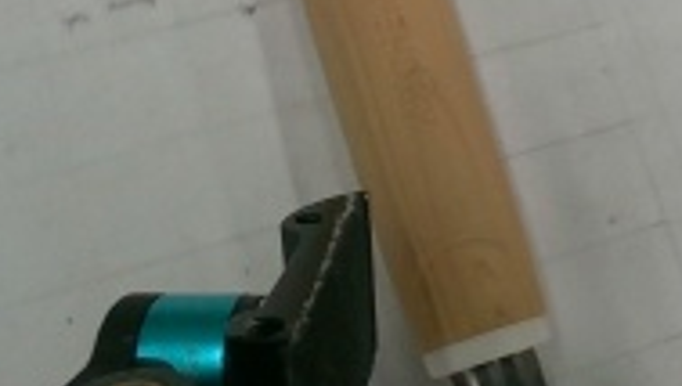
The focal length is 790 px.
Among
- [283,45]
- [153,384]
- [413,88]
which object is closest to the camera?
[153,384]

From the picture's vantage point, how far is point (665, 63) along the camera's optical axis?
13.7 cm

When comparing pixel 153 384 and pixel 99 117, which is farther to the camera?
pixel 99 117

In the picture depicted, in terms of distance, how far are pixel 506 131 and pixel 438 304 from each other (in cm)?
3.8

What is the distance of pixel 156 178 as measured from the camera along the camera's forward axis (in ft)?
0.45

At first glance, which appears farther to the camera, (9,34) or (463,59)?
(9,34)

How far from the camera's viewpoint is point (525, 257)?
11.4cm

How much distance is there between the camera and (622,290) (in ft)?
0.42

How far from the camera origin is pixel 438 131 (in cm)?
11.8

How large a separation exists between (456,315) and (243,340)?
4.9 centimetres

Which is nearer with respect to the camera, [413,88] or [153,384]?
[153,384]

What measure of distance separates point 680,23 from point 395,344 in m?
0.08

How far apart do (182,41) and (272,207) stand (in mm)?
33

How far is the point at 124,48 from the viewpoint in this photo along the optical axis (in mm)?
142

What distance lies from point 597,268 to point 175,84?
79mm

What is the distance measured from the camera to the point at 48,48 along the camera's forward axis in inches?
5.61

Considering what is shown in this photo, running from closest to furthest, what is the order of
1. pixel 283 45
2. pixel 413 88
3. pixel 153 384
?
pixel 153 384 → pixel 413 88 → pixel 283 45

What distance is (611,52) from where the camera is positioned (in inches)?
5.42

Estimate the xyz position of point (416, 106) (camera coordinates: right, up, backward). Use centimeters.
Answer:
(1.2, 1.3, -12.0)

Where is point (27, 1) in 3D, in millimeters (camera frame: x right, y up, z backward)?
(-52, 32, -144)

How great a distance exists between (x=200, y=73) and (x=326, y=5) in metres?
0.03

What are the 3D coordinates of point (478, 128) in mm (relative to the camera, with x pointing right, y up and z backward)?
(21, 10, -119)

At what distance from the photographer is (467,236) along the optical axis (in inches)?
4.49
